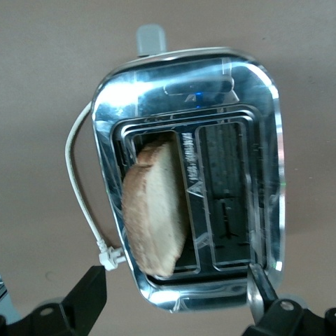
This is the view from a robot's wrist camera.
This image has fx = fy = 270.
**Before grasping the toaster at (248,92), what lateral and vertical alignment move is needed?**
Right by 0.050 metres / up by 0.117 metres.

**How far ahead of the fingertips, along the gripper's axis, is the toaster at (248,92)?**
0.045 metres.

